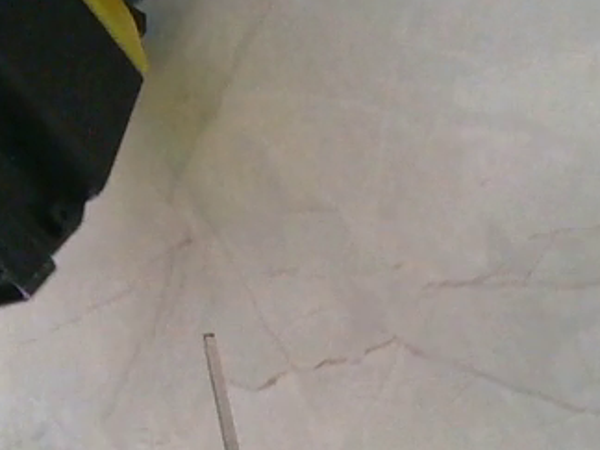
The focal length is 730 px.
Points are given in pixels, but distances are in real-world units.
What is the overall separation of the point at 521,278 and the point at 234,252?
0.090 meters

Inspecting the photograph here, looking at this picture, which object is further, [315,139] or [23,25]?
[315,139]

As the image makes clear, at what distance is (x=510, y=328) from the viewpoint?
0.155 m

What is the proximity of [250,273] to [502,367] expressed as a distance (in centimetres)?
8.0

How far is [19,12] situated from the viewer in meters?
0.159

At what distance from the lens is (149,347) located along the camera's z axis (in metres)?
0.246

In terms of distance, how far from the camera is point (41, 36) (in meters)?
0.163

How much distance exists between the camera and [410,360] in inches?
6.78

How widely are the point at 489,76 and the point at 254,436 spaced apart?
0.119 m

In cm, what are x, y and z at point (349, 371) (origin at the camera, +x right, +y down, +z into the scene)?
(1.2, 3.7, 18.5)

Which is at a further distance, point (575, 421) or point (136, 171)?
point (136, 171)

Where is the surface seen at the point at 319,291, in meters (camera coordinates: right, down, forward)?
(0.005, 0.018, 0.192)

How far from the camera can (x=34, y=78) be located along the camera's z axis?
0.157 meters

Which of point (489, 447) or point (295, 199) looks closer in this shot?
point (489, 447)

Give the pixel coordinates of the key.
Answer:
[232,436]

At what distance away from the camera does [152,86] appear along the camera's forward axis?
24.3cm

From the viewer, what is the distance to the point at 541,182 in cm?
15.1

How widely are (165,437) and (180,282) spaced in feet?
0.179
